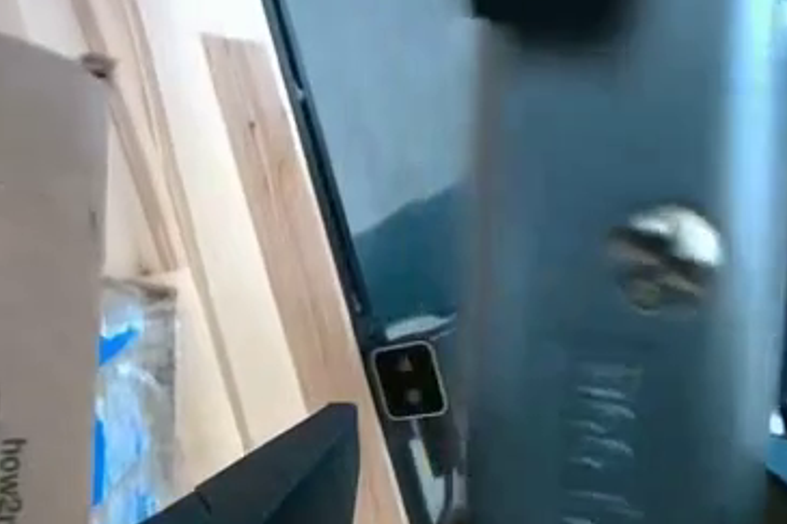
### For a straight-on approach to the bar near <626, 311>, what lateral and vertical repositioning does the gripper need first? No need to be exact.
Right: 1 centimetre; up: 3 centimetres.

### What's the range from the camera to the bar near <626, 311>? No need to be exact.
6 centimetres.

